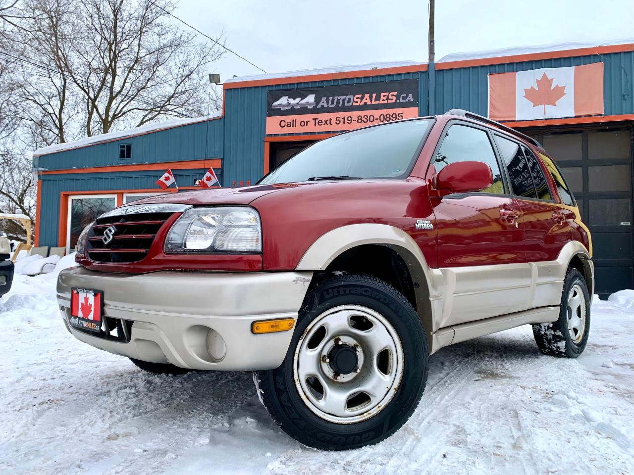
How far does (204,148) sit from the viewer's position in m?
11.8

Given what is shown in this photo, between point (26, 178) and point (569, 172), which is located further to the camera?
point (26, 178)

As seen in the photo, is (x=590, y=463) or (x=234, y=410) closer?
(x=590, y=463)

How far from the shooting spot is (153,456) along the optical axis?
1.87 m

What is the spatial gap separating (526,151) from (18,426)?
3.97 meters

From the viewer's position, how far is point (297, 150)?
1147 cm

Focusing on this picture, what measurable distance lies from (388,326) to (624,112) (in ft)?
31.1

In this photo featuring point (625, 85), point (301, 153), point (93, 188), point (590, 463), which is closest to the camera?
point (590, 463)

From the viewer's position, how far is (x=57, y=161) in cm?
1365

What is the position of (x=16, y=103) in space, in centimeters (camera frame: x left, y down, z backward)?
(1377, -613, -2012)

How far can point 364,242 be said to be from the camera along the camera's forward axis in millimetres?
2018

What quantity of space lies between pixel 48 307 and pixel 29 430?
3.84m

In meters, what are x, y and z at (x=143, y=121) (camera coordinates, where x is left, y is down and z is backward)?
(8.95, -6.01, -22.73)

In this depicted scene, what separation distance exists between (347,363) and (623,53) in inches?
403

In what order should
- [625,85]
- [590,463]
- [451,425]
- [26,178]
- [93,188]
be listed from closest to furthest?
[590,463], [451,425], [625,85], [93,188], [26,178]

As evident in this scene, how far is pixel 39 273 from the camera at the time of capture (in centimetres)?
1172

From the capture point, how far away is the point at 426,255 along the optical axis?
2.28m

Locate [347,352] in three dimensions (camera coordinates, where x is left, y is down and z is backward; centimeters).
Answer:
(-14, 51, -196)

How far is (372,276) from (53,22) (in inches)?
705

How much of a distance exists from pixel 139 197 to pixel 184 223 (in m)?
11.7

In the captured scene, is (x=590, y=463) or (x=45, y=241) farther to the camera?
(x=45, y=241)

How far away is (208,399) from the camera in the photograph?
255cm

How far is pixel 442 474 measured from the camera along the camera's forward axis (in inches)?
68.2
